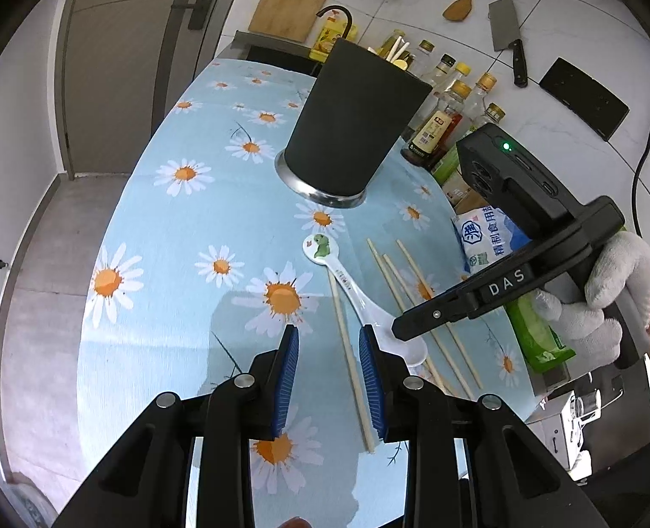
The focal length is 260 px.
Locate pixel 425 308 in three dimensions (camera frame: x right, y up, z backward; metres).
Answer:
(0.067, -0.030, -0.165)

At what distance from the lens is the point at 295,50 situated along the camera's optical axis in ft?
2.755

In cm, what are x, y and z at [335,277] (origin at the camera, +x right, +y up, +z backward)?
(0.9, -1.1, -22.3)

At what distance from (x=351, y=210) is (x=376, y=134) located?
0.094m

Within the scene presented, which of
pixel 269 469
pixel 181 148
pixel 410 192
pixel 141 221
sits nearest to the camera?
pixel 269 469

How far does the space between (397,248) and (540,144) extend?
34.5cm

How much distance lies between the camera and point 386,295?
23.7 centimetres

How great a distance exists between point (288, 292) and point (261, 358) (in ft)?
0.345

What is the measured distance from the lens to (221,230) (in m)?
0.204

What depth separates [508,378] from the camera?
0.790 feet

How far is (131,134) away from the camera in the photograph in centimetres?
99.1

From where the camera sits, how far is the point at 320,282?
21.6 centimetres

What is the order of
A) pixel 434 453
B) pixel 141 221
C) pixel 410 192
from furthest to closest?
1. pixel 410 192
2. pixel 141 221
3. pixel 434 453

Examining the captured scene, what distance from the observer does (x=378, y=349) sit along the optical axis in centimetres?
9.9

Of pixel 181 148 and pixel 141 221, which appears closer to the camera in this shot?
pixel 141 221

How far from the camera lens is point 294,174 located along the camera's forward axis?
27.2 cm

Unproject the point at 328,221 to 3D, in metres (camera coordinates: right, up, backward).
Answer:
(0.003, 0.043, -0.265)

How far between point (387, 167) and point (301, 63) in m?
0.851

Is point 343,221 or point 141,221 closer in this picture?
point 141,221

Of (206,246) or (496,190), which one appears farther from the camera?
(206,246)

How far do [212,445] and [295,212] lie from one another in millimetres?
224

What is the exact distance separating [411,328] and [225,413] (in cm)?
14.3

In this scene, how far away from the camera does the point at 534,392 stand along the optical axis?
247mm
